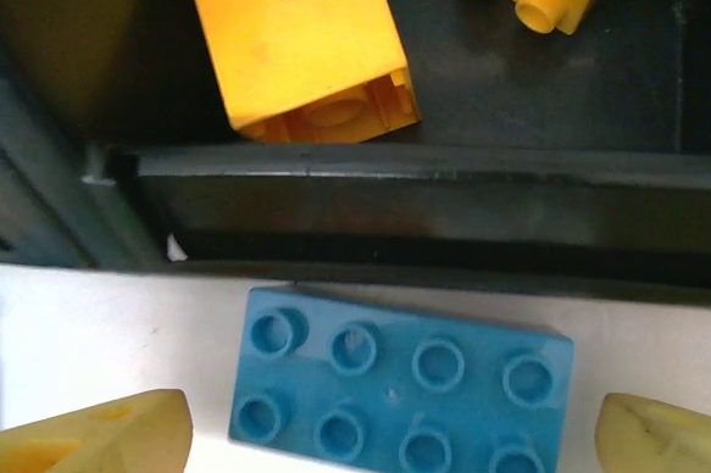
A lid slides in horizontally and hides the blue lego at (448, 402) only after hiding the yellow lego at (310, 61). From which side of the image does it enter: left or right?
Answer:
Left.
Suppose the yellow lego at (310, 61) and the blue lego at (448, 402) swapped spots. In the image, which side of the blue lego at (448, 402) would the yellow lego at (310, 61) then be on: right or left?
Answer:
Right.
